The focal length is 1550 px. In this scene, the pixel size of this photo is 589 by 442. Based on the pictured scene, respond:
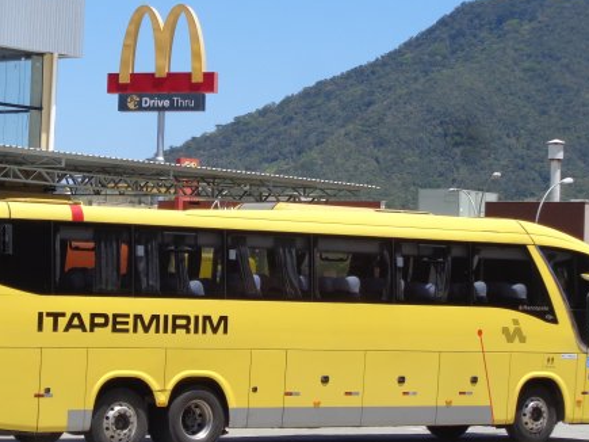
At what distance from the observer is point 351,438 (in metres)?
22.7

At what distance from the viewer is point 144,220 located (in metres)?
18.9

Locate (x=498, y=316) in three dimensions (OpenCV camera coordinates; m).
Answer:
(2.89, 1.35, 21.93)

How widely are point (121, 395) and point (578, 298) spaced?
768 centimetres

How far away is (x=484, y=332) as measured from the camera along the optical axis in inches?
857

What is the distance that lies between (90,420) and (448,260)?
587 cm

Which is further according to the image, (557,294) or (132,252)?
(557,294)

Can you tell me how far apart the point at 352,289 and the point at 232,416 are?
8.10 ft

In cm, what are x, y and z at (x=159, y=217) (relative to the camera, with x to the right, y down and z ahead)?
(-166, -4, 1895)

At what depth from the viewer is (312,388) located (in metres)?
20.1

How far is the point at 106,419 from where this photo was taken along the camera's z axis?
60.4 ft

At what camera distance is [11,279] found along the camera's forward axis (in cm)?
1767

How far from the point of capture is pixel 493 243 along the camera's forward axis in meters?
22.0

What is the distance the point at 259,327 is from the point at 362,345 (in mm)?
1634

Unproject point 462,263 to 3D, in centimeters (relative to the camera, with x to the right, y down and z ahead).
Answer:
(234, 59, 2160)

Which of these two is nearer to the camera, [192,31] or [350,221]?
[350,221]

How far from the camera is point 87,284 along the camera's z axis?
60.1 feet

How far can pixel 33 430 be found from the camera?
697 inches

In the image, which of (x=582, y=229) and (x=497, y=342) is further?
(x=582, y=229)

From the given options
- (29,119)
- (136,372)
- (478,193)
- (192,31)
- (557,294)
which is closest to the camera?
(136,372)

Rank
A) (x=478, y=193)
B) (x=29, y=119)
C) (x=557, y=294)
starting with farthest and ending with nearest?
(x=478, y=193) → (x=29, y=119) → (x=557, y=294)

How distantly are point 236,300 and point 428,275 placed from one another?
10.2ft

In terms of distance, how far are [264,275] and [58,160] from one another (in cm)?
1881
